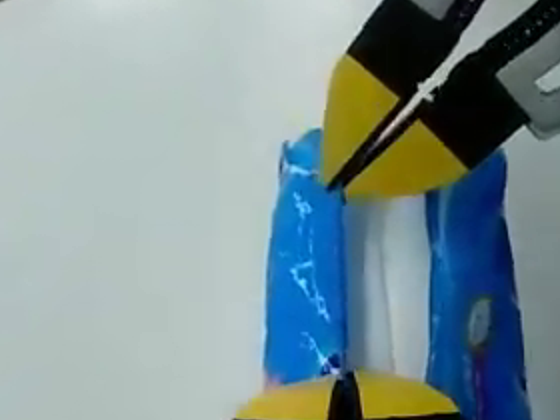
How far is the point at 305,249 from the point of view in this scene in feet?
0.478

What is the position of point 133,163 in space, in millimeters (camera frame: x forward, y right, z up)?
(284, -104, 32)

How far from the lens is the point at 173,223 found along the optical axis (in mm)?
252

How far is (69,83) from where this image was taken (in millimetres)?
355

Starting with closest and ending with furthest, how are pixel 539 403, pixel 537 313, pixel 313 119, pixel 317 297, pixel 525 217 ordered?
pixel 317 297, pixel 539 403, pixel 537 313, pixel 525 217, pixel 313 119

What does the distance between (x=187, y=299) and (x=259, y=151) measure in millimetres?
105

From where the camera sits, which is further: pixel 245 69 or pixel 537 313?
pixel 245 69

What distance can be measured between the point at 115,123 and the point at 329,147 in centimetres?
24.0

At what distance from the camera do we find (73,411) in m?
0.198

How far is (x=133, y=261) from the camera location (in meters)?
0.243

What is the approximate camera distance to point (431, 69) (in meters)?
0.100

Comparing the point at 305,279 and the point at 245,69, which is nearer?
the point at 305,279

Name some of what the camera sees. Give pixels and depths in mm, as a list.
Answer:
- white table (77, 167): 293 mm
- soft blue-and-white pack (487, 317): 120 mm

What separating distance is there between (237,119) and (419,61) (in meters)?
0.203

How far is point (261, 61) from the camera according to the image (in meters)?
0.320

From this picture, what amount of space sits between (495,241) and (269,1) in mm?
329

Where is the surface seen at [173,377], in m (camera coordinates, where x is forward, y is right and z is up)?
(0.203, -0.057, -0.086)

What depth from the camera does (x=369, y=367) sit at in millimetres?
190
